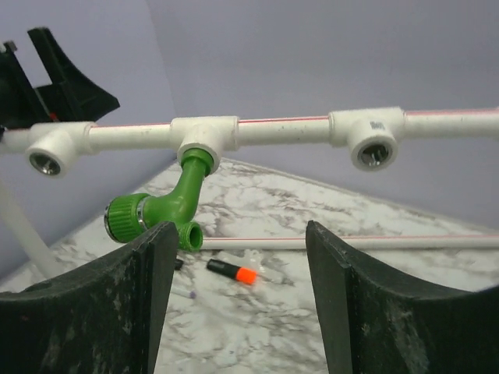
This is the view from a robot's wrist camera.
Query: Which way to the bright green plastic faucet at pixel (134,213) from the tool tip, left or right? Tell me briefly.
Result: My answer: left.
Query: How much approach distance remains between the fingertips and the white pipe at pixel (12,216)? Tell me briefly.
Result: The white pipe at pixel (12,216) is 5.6 inches ahead.
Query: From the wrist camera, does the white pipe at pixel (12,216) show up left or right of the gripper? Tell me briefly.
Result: Left, no doubt.
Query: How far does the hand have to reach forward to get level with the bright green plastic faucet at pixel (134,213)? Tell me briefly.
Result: That'd be 1.9 inches.
